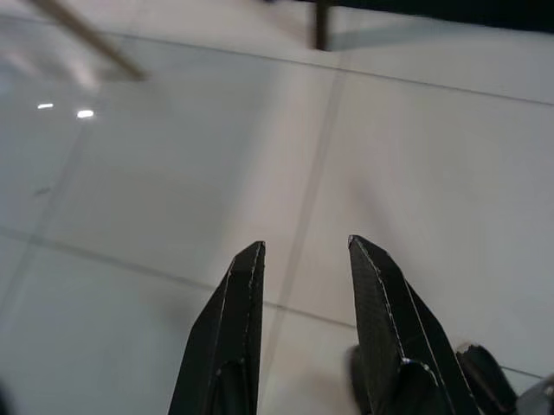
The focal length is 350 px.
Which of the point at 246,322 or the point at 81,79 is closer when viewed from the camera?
the point at 246,322

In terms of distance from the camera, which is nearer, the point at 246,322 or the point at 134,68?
the point at 246,322

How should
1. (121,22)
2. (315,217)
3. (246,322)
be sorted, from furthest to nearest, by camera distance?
1. (121,22)
2. (315,217)
3. (246,322)

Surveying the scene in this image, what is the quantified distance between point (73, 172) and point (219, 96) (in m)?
0.404

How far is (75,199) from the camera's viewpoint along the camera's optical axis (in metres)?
0.844

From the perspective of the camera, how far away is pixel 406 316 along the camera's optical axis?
0.244 feet

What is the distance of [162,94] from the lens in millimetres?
885

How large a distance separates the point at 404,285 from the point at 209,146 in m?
0.797

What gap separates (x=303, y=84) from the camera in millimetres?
846

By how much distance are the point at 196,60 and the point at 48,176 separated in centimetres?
46.9

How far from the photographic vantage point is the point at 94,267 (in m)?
0.807

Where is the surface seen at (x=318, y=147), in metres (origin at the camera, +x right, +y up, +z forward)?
(0.086, 0.132, 0.797)

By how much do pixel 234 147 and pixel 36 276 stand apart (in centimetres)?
54.5

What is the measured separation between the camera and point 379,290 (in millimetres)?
81

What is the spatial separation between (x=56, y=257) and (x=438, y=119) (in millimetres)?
935

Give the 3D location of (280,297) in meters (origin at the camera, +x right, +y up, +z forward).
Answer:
(0.000, -0.181, 0.693)

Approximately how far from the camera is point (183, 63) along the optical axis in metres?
0.905

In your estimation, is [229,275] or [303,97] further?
[303,97]

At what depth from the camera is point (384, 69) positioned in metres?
0.837

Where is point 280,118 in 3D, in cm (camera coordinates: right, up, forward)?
(0.3, 20.7, 82.9)

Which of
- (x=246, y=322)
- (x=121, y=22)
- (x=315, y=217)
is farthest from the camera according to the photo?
(x=121, y=22)

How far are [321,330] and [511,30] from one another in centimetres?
84.9

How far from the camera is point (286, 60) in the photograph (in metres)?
0.872
